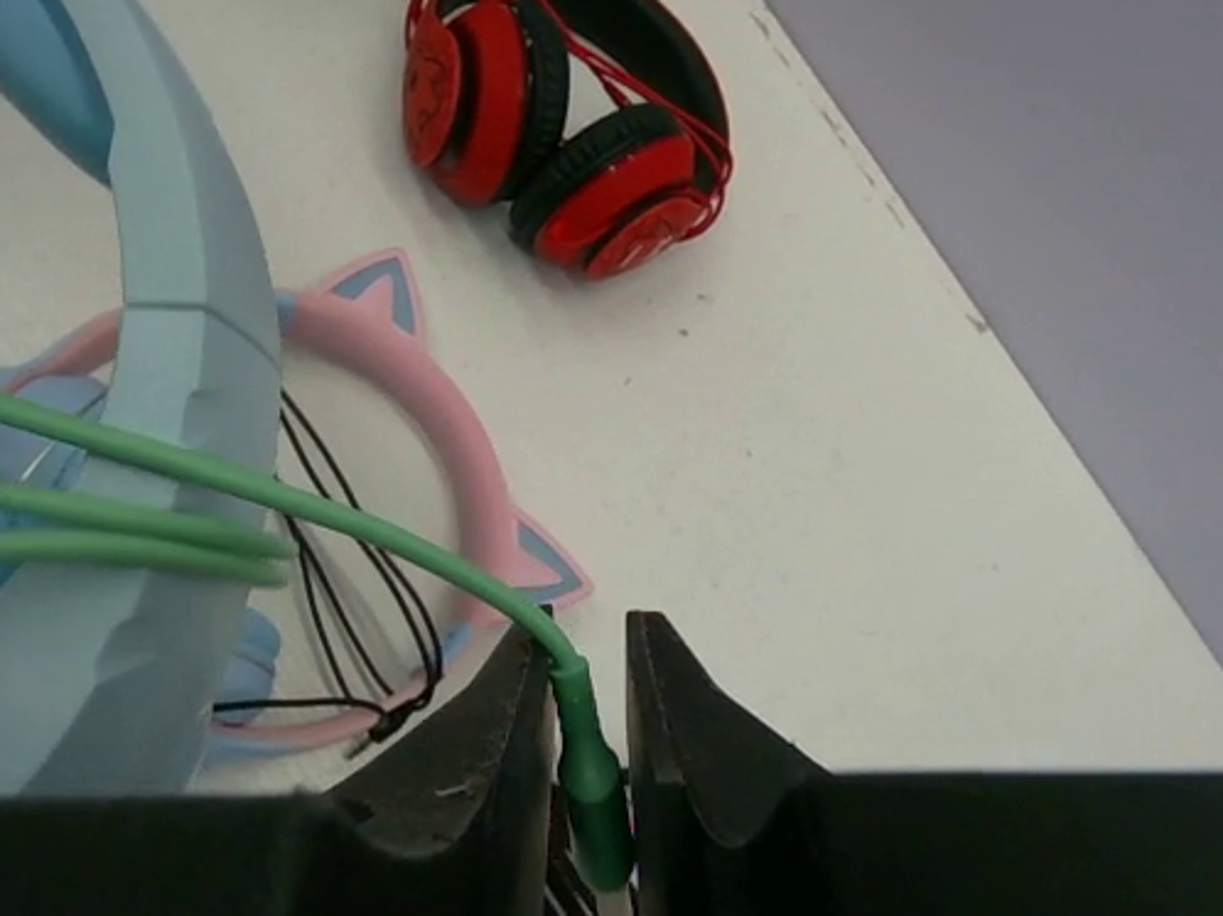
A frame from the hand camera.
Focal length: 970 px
Operator: Counting pixel columns from the left edge, does the pink cat-ear headphones sit in a lower-numbered column than the ear cup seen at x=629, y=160?
Robot: yes
Operator: With x increasing toward the image's left edge, which of the ear cup or the pink cat-ear headphones has the smaller x?
Robot: the ear cup
Operator: In a top-to-bottom list of what's in the photo, would the pink cat-ear headphones be placed ahead of the ear cup?
Robot: no
Operator: If this image loads line by line from the top down, which of the ear cup or the pink cat-ear headphones appears on screen first?
Robot: the ear cup
